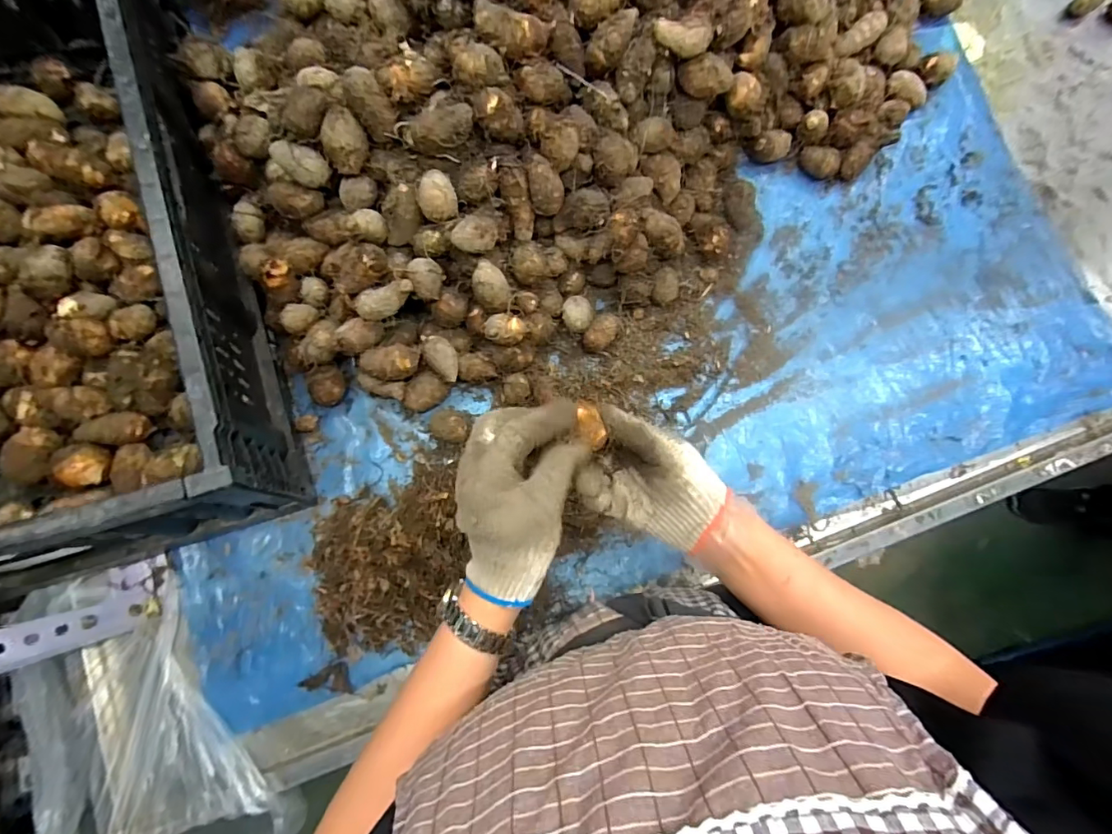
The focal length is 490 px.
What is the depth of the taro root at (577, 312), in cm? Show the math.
Edge pixels: (577, 294), (577, 333)
Actual span: about 4.5 cm
Span in pixels = 333 - 294 = 39 px
Depth = focal length * actual span / span in pixels = 490 * 4.5 / 39 = 56.5 cm
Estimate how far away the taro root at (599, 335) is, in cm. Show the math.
Edge pixels: (615, 315), (589, 352)
Actual span: about 5.2 cm
Span in pixels = sqrt((615 - 589)^2 + (352 - 315)^2) = 45 px
Depth = focal length * actual span / span in pixels = 490 * 5.2 / 45 = 56.6 cm
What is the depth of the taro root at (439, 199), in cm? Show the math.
Edge pixels: (436, 169), (436, 223)
Actual span: about 5.5 cm
Span in pixels = 223 - 169 = 54 px
Depth = focal length * actual span / span in pixels = 490 * 5.5 / 54 = 49.9 cm
